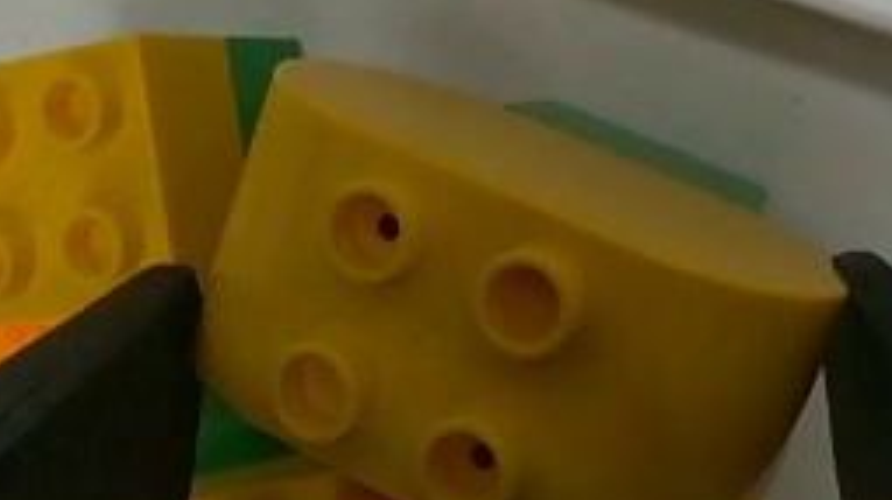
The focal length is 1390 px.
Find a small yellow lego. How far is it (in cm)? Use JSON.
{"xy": [547, 344], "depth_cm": 12.0}
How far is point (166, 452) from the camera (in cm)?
12.8
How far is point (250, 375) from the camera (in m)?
0.134
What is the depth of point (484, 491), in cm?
12.5
